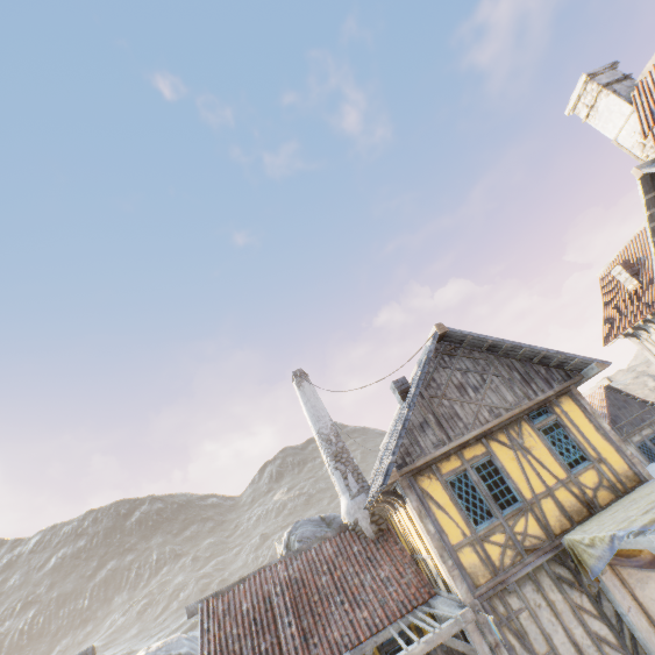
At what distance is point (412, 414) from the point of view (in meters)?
9.85

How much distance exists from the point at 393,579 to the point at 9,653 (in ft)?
311

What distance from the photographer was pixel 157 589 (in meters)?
68.9

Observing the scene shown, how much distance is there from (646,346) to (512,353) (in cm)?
850

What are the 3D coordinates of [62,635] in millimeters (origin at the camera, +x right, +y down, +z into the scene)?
(-48983, 57382, 67265)

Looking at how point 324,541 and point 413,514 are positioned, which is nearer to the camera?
point 413,514

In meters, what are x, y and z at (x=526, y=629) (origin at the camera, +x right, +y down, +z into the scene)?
(4.28, 6.52, 7.57)

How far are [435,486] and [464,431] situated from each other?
5.37 feet

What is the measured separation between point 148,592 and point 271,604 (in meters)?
77.8

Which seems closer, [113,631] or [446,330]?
[446,330]

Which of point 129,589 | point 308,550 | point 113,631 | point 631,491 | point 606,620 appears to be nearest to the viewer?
point 606,620

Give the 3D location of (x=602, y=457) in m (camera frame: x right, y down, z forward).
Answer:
(7.19, 3.44, 9.40)

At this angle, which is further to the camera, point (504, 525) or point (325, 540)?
point (325, 540)

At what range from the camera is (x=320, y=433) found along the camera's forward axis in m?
14.8

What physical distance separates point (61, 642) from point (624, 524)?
9630cm

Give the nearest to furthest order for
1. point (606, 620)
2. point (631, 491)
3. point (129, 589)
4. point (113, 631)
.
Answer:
point (606, 620), point (631, 491), point (113, 631), point (129, 589)

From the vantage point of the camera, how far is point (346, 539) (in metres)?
12.7

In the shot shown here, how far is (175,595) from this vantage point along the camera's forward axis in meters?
63.1

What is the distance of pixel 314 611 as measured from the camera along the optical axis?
10790mm

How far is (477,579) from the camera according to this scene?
8039 mm

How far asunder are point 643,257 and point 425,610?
49.9 feet

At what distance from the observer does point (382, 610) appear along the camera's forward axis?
10.1m

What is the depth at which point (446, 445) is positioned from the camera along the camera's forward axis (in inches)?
369
